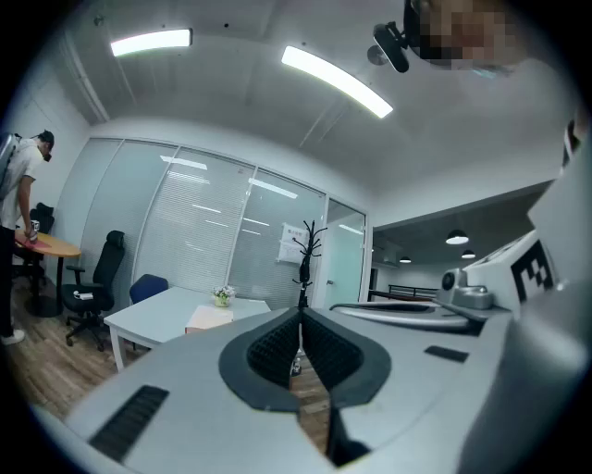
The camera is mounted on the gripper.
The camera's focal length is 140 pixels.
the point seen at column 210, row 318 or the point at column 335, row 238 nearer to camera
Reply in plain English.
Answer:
the point seen at column 210, row 318
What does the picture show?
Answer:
A fisheye view from a gripper in an office with a white table, chairs, a black coat stand, glass partitions and a person standing by a round wooden table.
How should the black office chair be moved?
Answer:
Hold it by the backrest and roll it slowly on its wheels, keeping clear of the tables.
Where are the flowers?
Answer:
The flowers are on the white table.
